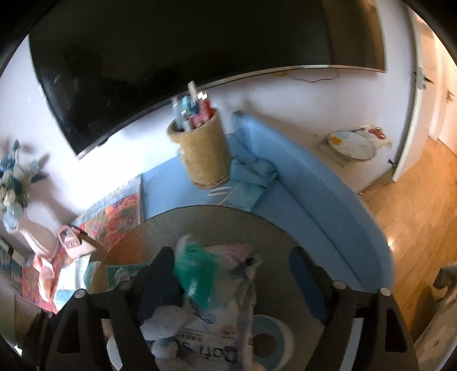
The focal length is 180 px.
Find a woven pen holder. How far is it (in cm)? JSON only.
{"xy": [205, 153], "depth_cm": 27.3}
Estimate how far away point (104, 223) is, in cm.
32.5
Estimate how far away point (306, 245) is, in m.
0.21
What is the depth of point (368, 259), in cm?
14.1
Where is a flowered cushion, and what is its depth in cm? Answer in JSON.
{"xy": [116, 214], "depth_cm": 33.2}
